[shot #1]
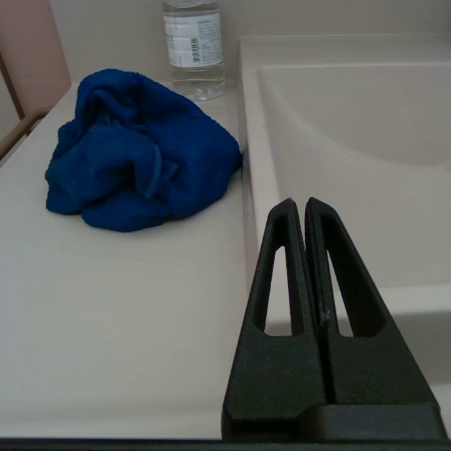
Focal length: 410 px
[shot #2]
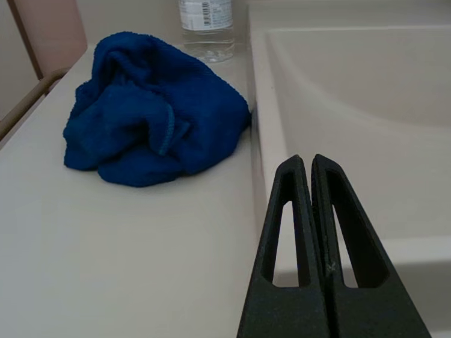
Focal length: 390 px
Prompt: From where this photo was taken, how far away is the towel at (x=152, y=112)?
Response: 26.2 cm.

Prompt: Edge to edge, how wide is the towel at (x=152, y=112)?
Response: 13.7 cm.

